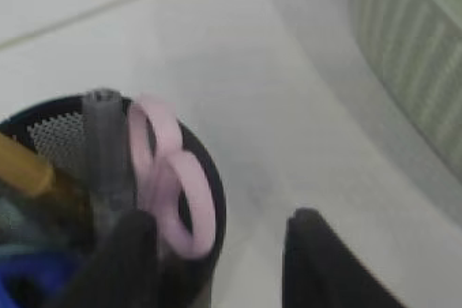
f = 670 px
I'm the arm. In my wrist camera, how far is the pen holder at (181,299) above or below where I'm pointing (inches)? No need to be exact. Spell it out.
Two inches down.
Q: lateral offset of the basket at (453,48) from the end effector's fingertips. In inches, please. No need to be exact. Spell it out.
Four inches right.
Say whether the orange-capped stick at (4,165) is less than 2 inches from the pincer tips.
No.
